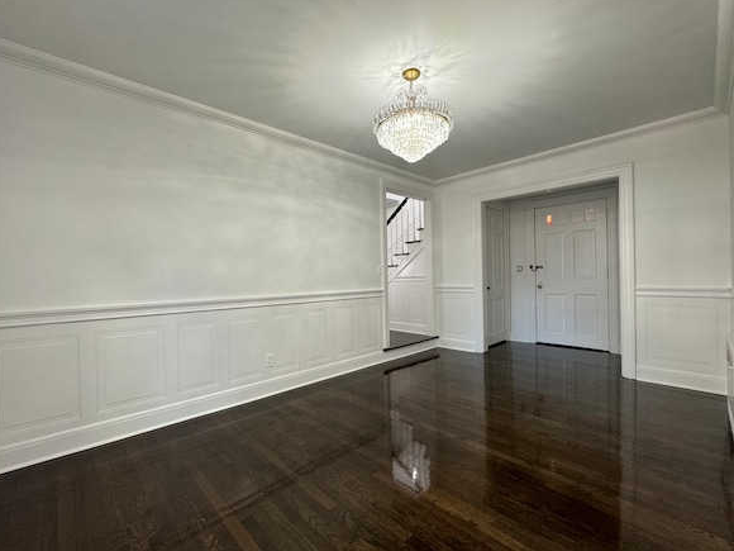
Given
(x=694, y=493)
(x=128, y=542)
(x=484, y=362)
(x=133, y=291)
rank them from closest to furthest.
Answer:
(x=128, y=542) → (x=694, y=493) → (x=133, y=291) → (x=484, y=362)

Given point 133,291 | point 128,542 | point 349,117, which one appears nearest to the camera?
point 128,542

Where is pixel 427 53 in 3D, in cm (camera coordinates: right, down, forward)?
(41, -152, 228)

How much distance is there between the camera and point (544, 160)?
4.38 m

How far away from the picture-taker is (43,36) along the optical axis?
201 cm

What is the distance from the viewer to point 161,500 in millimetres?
1773

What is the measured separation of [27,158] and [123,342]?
141 centimetres

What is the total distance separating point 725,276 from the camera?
327 centimetres

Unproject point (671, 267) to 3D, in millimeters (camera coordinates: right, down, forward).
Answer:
(3204, -77, 3542)

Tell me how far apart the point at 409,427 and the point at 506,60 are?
9.28 ft

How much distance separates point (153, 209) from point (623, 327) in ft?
16.2

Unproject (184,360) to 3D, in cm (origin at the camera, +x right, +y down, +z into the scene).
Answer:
(-160, 74, 282)

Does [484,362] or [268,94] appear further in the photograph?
[484,362]

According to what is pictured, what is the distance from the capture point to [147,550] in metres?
1.45

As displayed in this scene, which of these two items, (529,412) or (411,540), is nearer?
(411,540)

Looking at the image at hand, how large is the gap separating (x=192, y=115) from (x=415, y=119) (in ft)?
6.58

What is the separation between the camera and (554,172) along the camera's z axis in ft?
14.1

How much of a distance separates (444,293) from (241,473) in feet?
13.5

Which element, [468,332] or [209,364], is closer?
[209,364]

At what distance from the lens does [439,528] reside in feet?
5.12

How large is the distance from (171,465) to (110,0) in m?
2.77

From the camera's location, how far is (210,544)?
4.87 feet

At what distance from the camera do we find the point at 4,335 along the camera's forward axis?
2.07m
